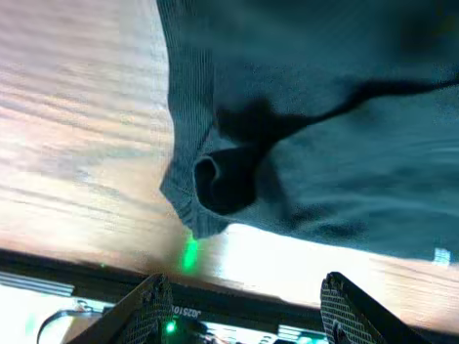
Work out whether, in its camera frame, the gripper shifts up or down to point straight at the dark fabric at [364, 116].
=> It has to go up to point at the dark fabric.
Is the dark fabric to the gripper's left or to its right?
=> My answer: right.
I'd like the distance from the camera to the dark fabric. Answer in inches. Roughly is fine.
=> Looks like 4 inches.
